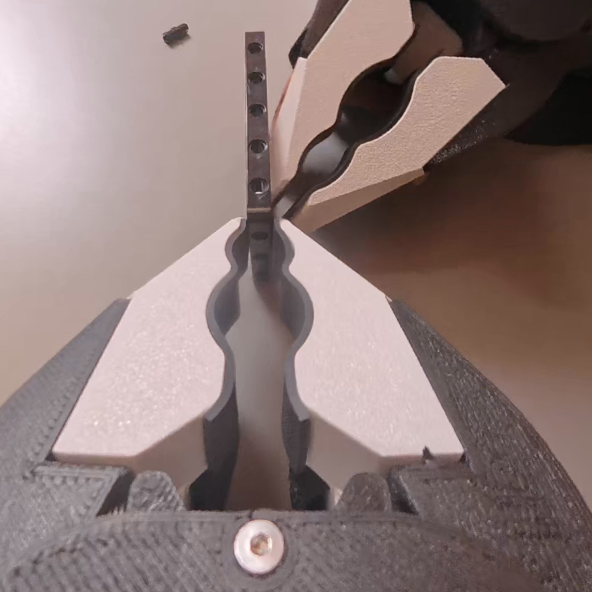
Query: Identify whichever of the black pin at <175, 33> and the surface at <197, 438> lies farther from the camera.
(A) the surface at <197, 438>
(B) the black pin at <175, 33>
Result: B
Query: Give an estimate of the distance between the surface at <365, 243> and the black pin at <175, 33>.
(A) 91 millimeters
(B) 153 millimeters
Result: B
Query: Where along the depth axis is the surface at <484, 521>, counting from the camera?
(A) 62 millimeters
(B) 41 millimeters
Result: A
Query: Camera distance of the surface at <86, 418>?
(A) 135 millimeters
(B) 34 millimeters
(C) 68 millimeters
(D) 268 millimeters
Result: C
